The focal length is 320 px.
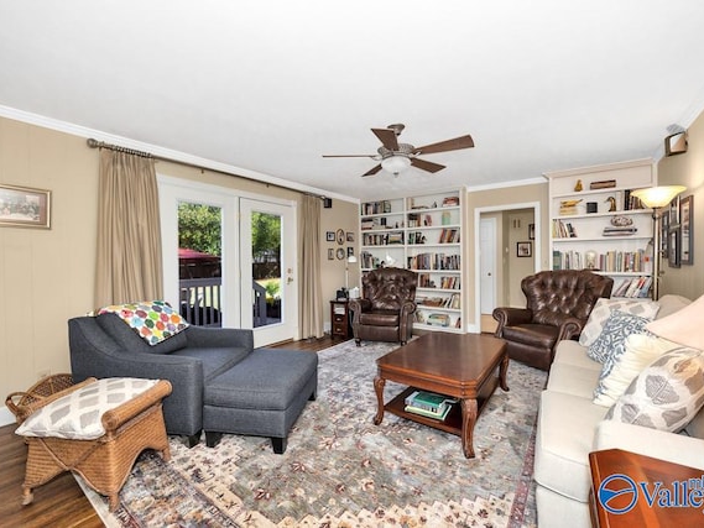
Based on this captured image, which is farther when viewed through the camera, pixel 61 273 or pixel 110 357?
pixel 61 273

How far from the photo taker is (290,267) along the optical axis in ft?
15.9

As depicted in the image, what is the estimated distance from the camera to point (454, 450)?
6.65 feet

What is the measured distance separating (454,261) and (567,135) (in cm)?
261

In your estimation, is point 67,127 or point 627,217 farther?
point 627,217

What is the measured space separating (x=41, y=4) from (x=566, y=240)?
5.27 m

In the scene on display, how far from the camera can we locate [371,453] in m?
2.01

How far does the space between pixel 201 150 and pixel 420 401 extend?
10.3 ft

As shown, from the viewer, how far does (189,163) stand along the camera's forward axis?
3.48 metres

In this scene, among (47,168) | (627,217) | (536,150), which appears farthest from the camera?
(627,217)

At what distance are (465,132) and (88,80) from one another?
9.32ft

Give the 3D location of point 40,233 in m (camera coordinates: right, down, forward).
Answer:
(-2.50, -0.25, 2.59)

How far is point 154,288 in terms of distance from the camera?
3.14 metres

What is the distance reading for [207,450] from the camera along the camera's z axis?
2.05 metres

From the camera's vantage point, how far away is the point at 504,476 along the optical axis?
1.78 metres

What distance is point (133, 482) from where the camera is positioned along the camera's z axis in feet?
5.74

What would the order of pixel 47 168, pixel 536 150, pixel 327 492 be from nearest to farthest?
pixel 327 492 < pixel 47 168 < pixel 536 150

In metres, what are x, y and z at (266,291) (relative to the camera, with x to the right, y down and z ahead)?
(-1.21, 0.39, 4.56)

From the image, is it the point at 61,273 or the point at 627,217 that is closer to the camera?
the point at 61,273

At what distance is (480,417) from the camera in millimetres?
2424

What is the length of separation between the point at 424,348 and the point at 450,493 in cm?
120

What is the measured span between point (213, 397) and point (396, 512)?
125 centimetres

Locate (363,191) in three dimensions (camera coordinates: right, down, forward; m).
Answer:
(0.18, -1.21, 5.35)
